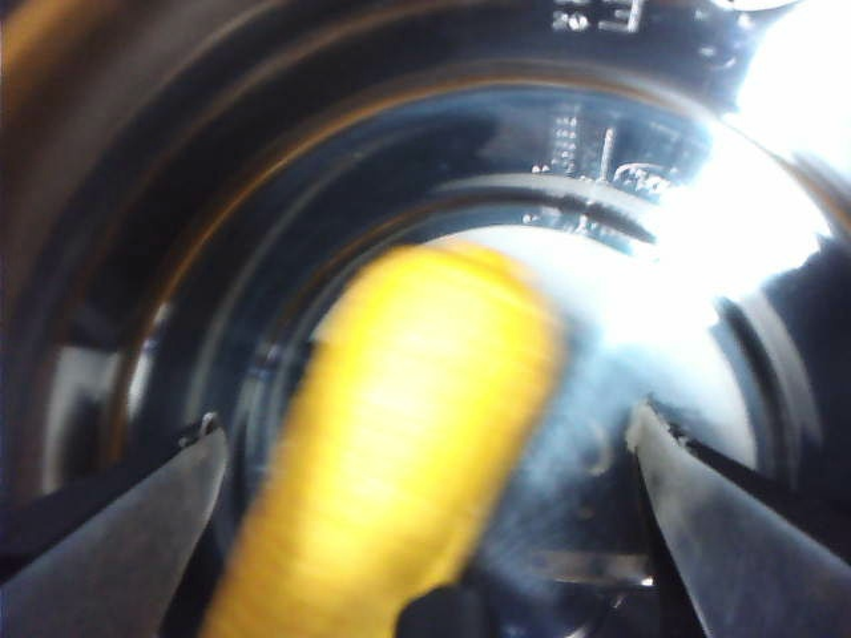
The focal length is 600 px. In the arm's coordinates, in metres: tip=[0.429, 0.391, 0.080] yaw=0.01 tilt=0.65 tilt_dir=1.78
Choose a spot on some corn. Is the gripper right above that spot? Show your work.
Corn: at (399, 467)
Spot straight below the gripper: (435, 432)
Gap right in the picture ≈ -0.004 m
Gap up in the picture ≈ -0.008 m
Picture right, in the arm's axes = (cos(yaw), sin(yaw)) = (cos(0.01), sin(0.01)) = (1.000, 0.010)
Picture up, in the arm's axes = (-sin(yaw), cos(yaw)) = (-0.010, 1.000)
Move = gap right × picture right + gap up × picture up = -0.004 × (1.000, 0.010) + (-0.008) × (-0.010, 1.000) = (-0.004, -0.008) m
New position = tip + move = (0.429, 0.391) + (-0.004, -0.008) = (0.425, 0.383) m
Length of the move = √((-0.004)² + (-0.008)²) = 0.009 m
Lined up (within 0.02 m)? 0.009 < 0.02, so yes
